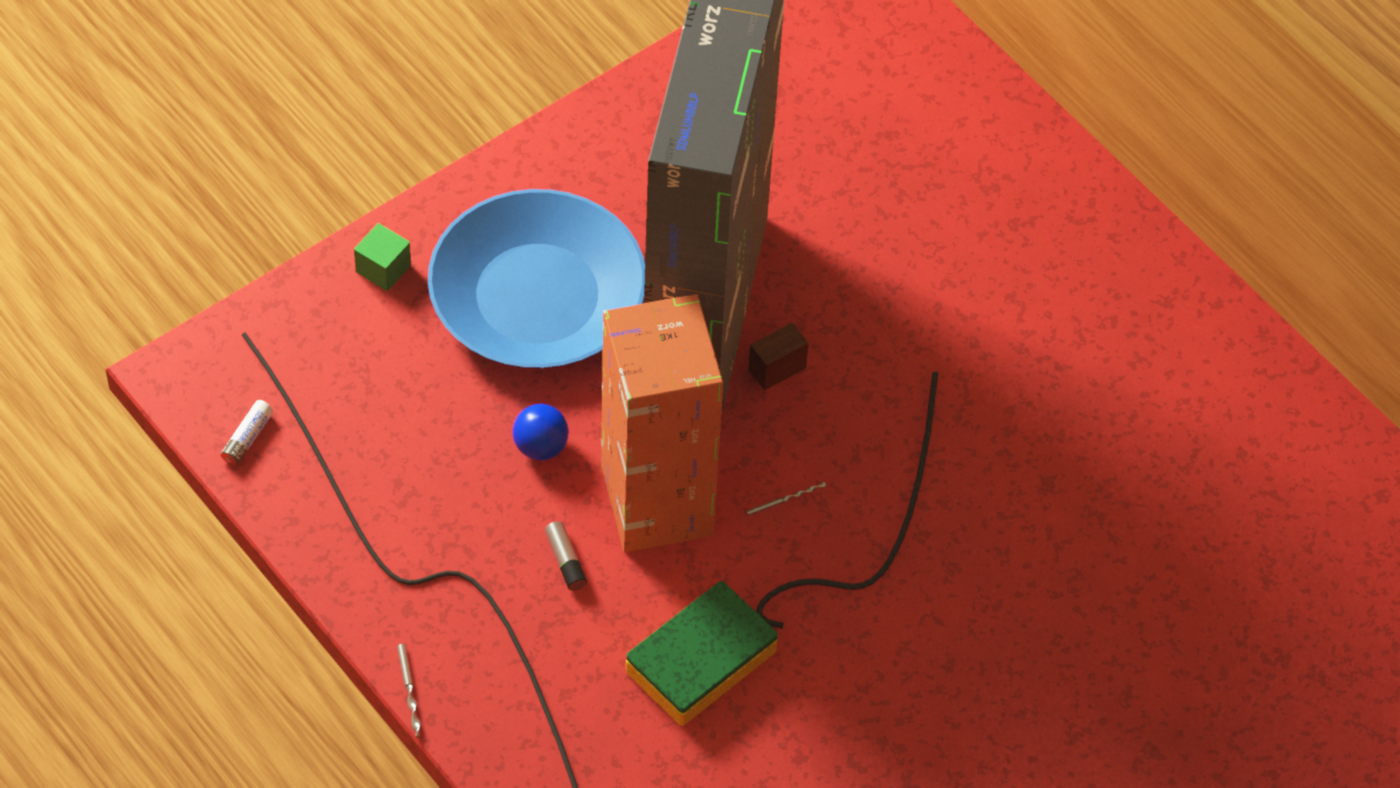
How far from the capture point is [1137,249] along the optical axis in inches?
105.31

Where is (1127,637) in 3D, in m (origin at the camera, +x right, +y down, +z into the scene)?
(0.296, 0.168, 2.492)

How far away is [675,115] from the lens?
7.656ft

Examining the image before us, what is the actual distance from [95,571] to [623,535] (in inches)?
36.64

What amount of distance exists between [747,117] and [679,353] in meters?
0.163

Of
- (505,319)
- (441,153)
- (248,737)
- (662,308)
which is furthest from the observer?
(441,153)

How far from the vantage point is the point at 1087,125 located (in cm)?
273.1

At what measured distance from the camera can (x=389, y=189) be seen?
353.3cm

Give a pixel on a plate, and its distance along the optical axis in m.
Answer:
(534, 276), 2.640 m

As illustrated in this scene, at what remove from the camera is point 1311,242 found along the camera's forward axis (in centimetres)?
255.9

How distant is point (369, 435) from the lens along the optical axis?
2564mm

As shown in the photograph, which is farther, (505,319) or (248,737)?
(248,737)

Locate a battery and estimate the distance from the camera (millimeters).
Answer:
[246,433], 2546 millimeters

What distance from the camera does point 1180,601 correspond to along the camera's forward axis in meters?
2.509

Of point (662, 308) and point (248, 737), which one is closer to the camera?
point (662, 308)

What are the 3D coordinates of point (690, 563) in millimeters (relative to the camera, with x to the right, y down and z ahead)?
(-7, 118, 2514)

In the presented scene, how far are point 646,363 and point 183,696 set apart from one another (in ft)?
3.252

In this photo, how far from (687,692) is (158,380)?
46.2 cm

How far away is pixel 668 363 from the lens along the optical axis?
237.1cm
